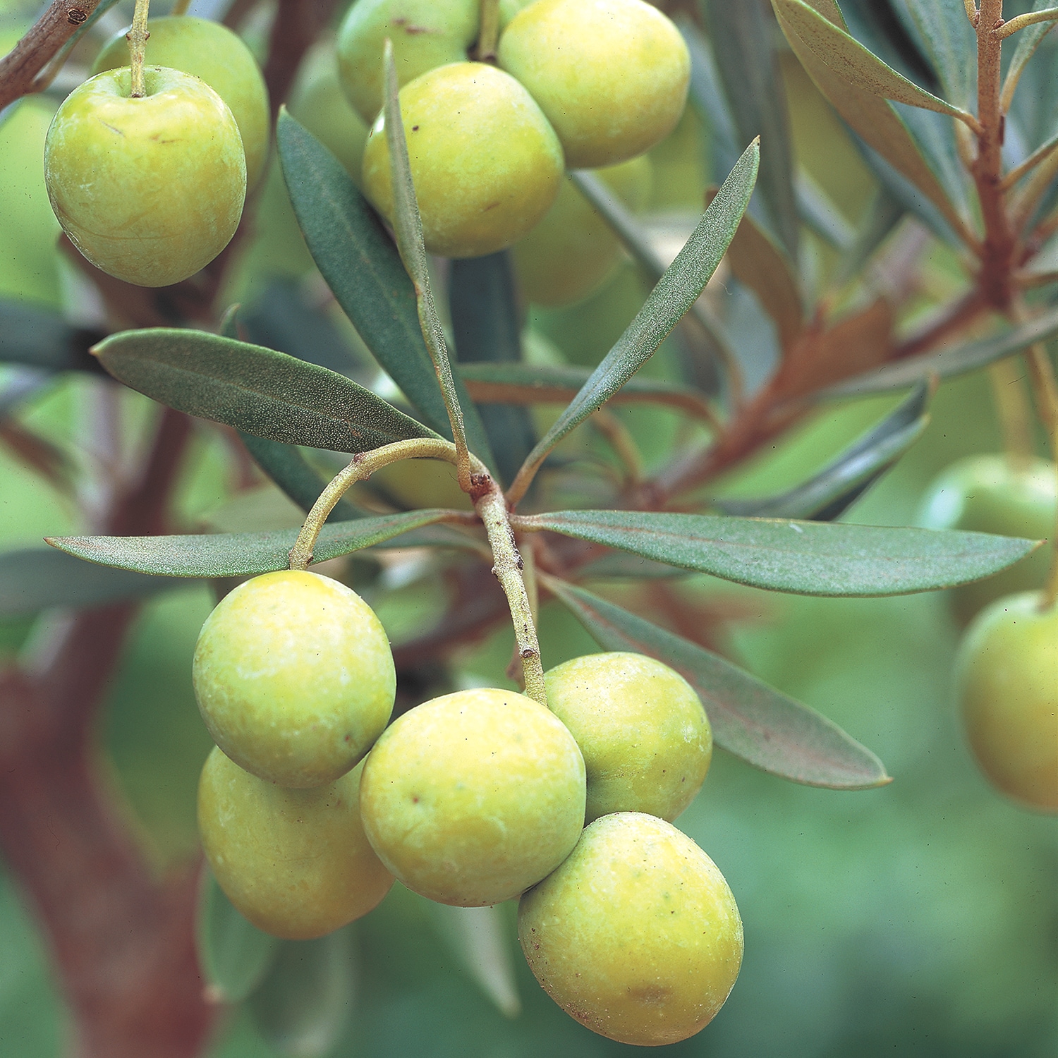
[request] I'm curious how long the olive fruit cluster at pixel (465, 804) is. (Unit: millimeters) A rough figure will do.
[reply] Around 55 mm long.
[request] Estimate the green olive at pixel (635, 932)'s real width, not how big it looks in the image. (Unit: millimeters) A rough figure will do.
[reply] About 21 mm.
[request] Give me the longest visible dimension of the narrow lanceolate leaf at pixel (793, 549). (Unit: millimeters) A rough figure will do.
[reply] Best guess, 54 mm.
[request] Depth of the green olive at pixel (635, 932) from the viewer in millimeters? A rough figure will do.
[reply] About 146 mm.
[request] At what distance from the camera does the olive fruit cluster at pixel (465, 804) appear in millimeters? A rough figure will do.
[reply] Approximately 143 mm.
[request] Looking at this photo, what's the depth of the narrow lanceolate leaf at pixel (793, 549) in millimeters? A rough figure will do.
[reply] Close to 171 mm.
